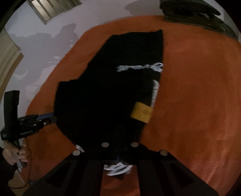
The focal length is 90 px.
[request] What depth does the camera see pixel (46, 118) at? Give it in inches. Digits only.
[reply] 6.4
